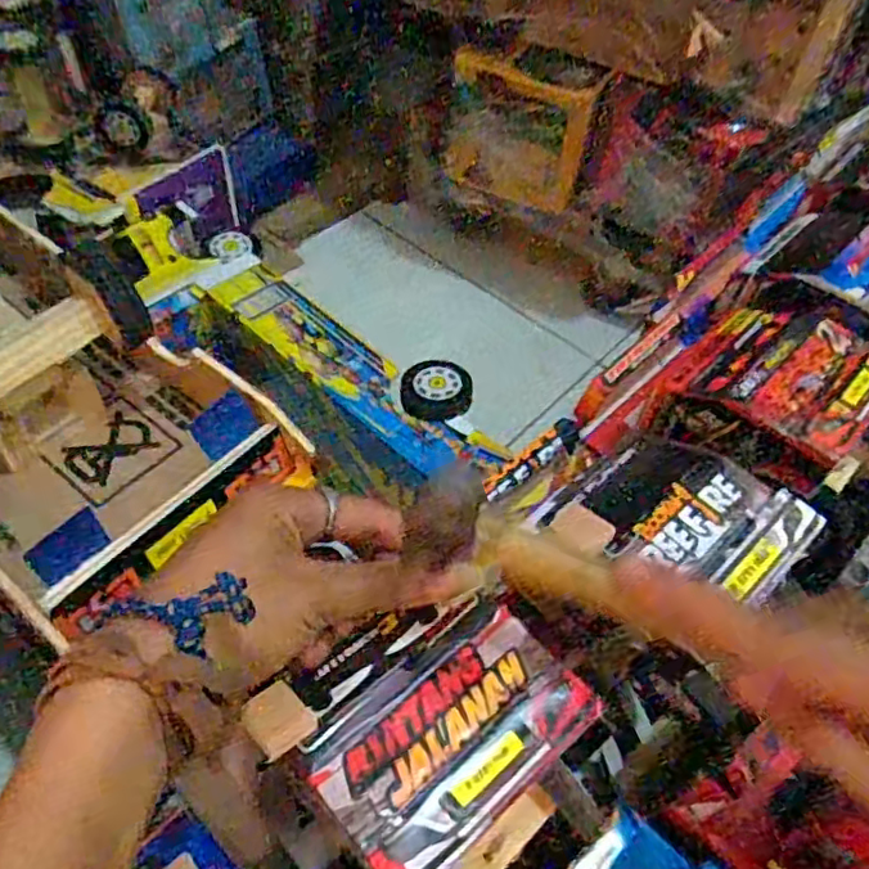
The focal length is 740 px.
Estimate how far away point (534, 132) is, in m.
0.77
